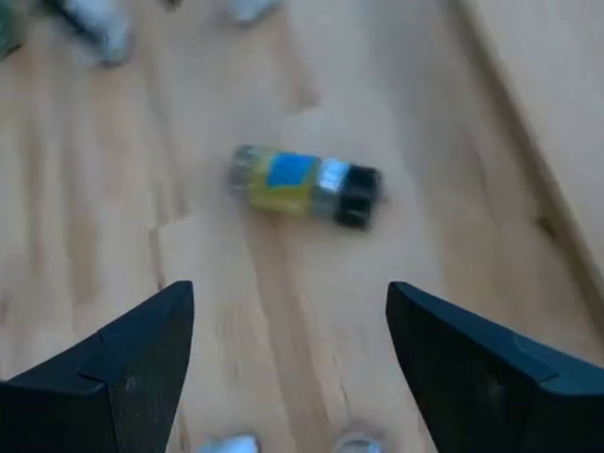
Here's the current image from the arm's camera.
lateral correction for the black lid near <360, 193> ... right
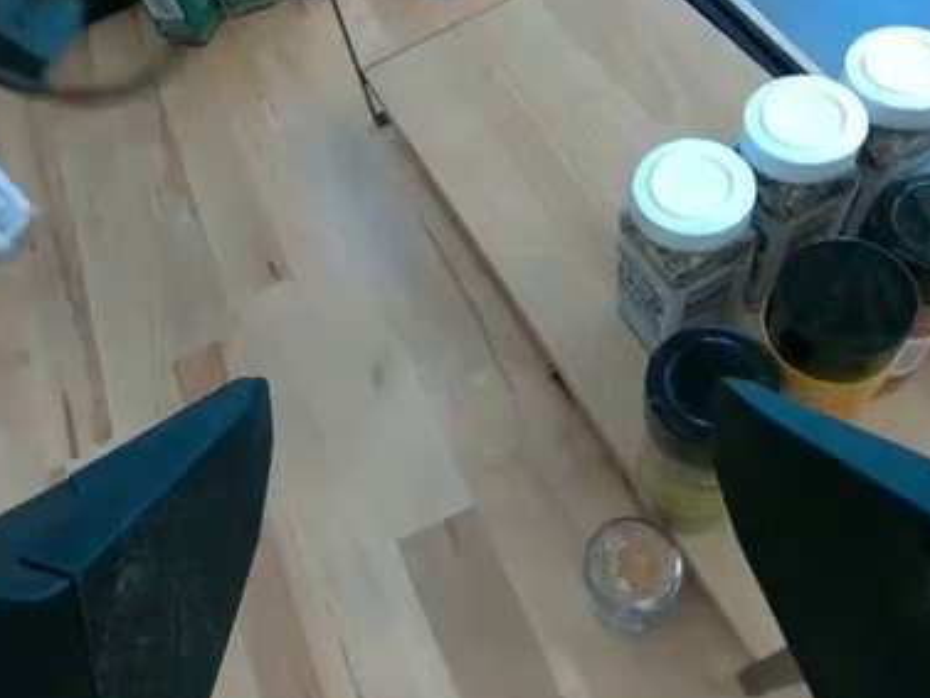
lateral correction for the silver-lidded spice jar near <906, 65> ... right
